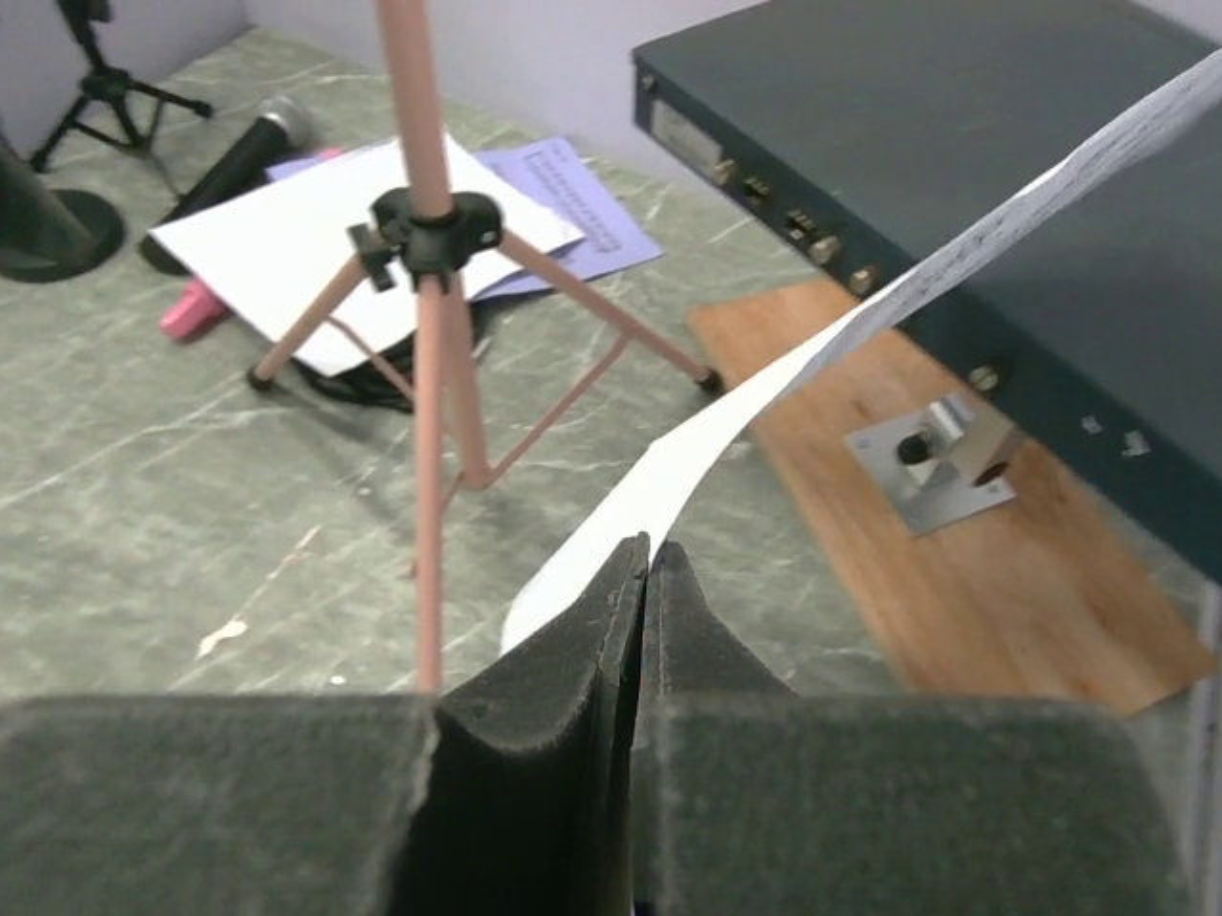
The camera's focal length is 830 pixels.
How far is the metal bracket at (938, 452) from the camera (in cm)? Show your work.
Real size ≈ 9.1 cm
Opposite edges: (921, 409), (965, 517)
Apparent size = √((965 - 921)² + (517 - 409)²) = 117 px
Depth = focal length × real size / apparent size = 830 × 9.1 / 117 = 64.6 cm
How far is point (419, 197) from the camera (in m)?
0.38
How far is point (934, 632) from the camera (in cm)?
57.1
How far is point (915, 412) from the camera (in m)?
0.68
